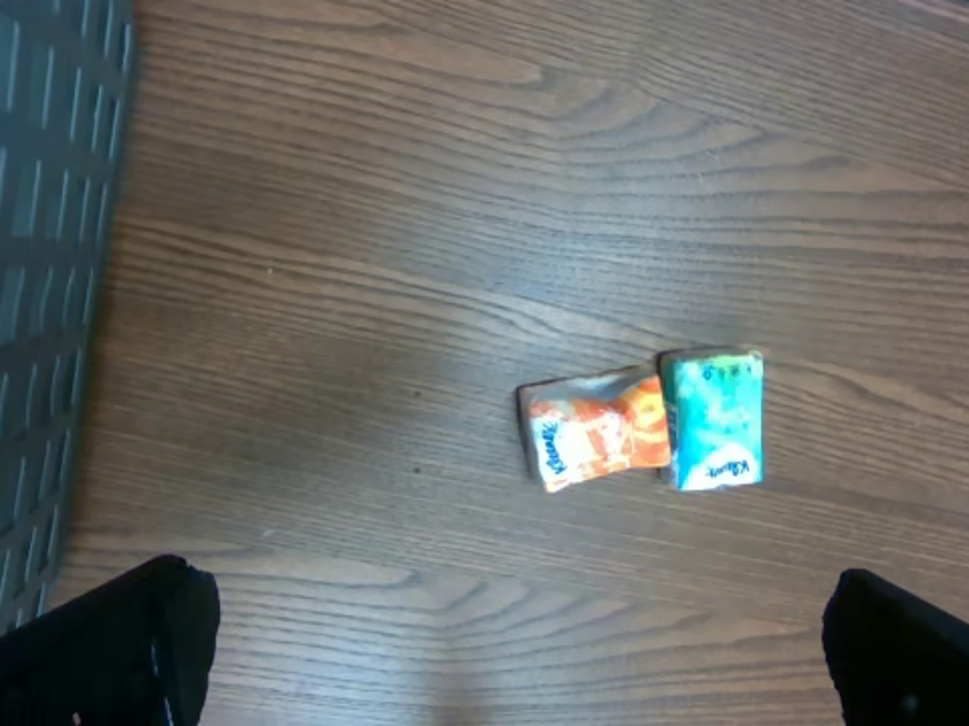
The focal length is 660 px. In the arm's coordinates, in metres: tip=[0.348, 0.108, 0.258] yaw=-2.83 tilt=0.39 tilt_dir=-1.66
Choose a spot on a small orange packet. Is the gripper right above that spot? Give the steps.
Small orange packet: pixel (594, 416)
Where the gripper would land: (435, 377)
Error right in the picture ≈ 0.081 m
Error up in the picture ≈ -0.018 m
Picture right, in the arm's axes = (cos(yaw), sin(yaw)) = (cos(-2.83), sin(-2.83)) = (-0.952, -0.307)
Picture up, in the arm's axes = (-sin(yaw), cos(yaw)) = (0.307, -0.952)
Move = error right × picture right + error up × picture up = 0.081 × (-0.952, -0.307) + (-0.018) × (0.307, -0.952) = (-0.083, -0.008) m
New position = tip + move = (0.348, 0.108) + (-0.083, -0.008) = (0.265, 0.100) m
Length of the move = √((-0.083)² + (-0.008)²) = 0.083 m
Lined up (within 0.02 m)? 0.083 ≥ 0.02, so no
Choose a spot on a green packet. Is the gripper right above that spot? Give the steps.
Green packet: pixel (709, 374)
Where the gripper would land: (435, 377)
Error right in the picture ≈ 0.143 m
Error up in the picture ≈ 0.004 m
Picture right, in the arm's axes = (cos(yaw), sin(yaw)) = (cos(-2.83), sin(-2.83)) = (-0.952, -0.307)
Picture up, in the arm's axes = (-sin(yaw), cos(yaw)) = (0.307, -0.952)
Move = error right × picture right + error up × picture up = 0.143 × (-0.952, -0.307) + 0.004 × (0.307, -0.952) = (-0.135, -0.048) m
New position = tip + move = (0.348, 0.108) + (-0.135, -0.048) = (0.213, 0.060) m
Length of the move = √((-0.135)² + (-0.048)²) = 0.143 m
Lined up (within 0.02 m)? 0.143 ≥ 0.02, so no
